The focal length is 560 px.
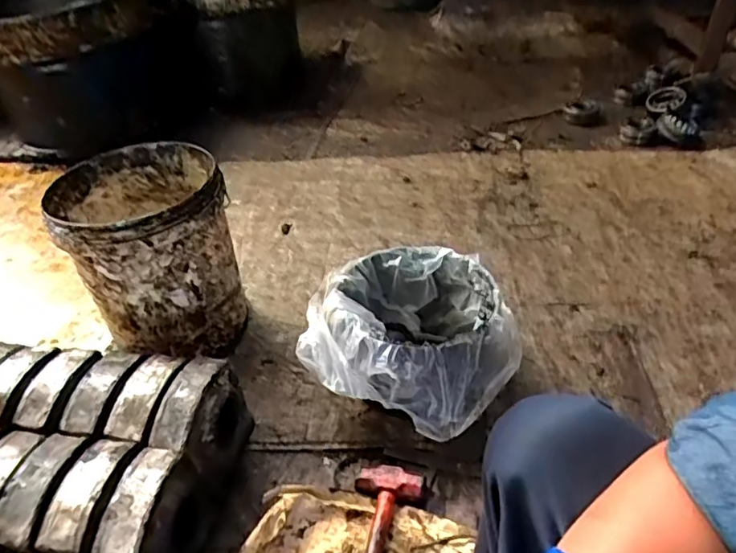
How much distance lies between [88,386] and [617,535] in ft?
2.448

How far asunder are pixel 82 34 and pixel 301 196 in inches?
30.74

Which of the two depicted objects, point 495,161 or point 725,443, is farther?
point 495,161

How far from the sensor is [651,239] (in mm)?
1020

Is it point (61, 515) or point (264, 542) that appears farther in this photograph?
point (264, 542)

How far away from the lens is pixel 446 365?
2.708 feet

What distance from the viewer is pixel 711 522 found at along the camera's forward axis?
305 millimetres

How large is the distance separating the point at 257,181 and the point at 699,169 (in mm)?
1009

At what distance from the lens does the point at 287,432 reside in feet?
3.038

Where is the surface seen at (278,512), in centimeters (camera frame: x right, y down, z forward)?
(-12.6, 33.2, 78.3)

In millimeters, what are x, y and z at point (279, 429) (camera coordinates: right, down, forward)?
(-148, 256, 931)

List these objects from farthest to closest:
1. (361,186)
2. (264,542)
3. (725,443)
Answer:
(361,186) > (264,542) > (725,443)

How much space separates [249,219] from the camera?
1.341 metres

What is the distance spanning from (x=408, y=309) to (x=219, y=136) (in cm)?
108.0

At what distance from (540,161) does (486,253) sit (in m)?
0.252

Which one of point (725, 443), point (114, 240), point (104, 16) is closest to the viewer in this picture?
point (725, 443)

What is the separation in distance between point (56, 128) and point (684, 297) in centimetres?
160.2

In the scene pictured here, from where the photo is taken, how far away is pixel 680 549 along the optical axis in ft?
0.975

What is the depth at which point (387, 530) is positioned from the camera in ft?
2.595

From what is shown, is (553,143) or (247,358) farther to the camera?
(553,143)

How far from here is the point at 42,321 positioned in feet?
3.830

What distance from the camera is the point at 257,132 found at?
175.1 centimetres

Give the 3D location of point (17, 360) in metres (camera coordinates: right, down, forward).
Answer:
(-0.547, 0.131, 0.870)
